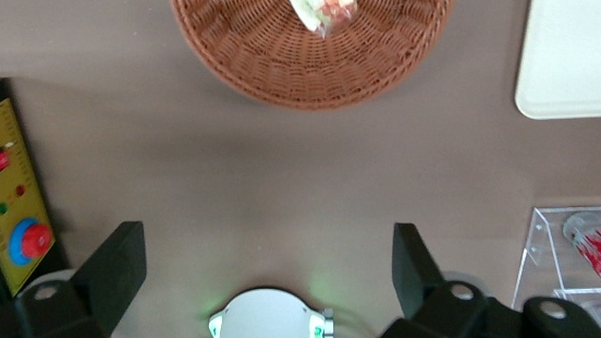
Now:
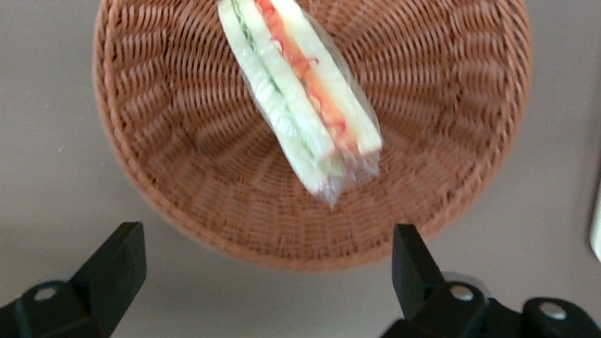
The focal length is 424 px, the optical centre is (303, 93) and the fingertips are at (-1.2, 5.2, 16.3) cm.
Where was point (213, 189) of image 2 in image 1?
[245, 56]
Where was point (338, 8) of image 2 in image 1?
out of view
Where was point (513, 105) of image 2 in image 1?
out of view
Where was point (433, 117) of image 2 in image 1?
[398, 3]
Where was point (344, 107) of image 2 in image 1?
out of view
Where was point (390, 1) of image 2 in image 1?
out of view
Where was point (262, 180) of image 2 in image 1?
[279, 51]
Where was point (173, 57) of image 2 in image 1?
out of view
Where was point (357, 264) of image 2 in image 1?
[345, 104]
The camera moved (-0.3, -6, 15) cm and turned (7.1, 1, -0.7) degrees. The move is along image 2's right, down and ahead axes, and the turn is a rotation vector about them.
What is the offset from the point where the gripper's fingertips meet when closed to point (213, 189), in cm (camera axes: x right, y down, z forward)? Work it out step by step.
Same point in image 1: (245, 56)
Lens distortion: small
With the camera's turn undone = (245, 56) rotated by (-7.1, -1, 0.7) degrees = (238, 108)
Shift in y = 108 − 189 = -81 px
Pixels from centre = 108 − 93 = 15 px
Depth = (focal length × move down − pixels from centre × move ahead) / shift = (424 × (-6) − 15 × 15) / (-81) = (-2544 − 225) / (-81) = -2769 / (-81) = 34.2 cm
Right of the camera = (x − centre x) × depth / focal length = (213 − 303) × 34.2 / 424 = -7.3 cm
Down from the camera = (y − centre y) × depth / focal length = (189 − 93) × 34.2 / 424 = 7.7 cm
Offset = (right, down, depth) − fingertips = (-7.3, 7.7, 34.2) − (-1.2, 5.2, 16.3) = (-6.1, 2.5, 17.9) cm
Between the fingers? no
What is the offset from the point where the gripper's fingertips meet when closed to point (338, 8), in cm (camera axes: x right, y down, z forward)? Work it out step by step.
Same point in image 1: out of view, so can't triangulate
Estimated depth ≈ 30.3 cm
Right of the camera = (x − centre x) × depth / focal length = (338 − 303) × 30.3 / 424 = 2.5 cm
Down from the camera = (y − centre y) × depth / focal length = (8 − 93) × 30.3 / 424 = -6.1 cm
Offset = (right, down, depth) − fingertips = (2.5, -6.1, 30.3) − (-1.2, 5.2, 16.3) = (3.7, -11.3, 14.0) cm
Between the fingers? no
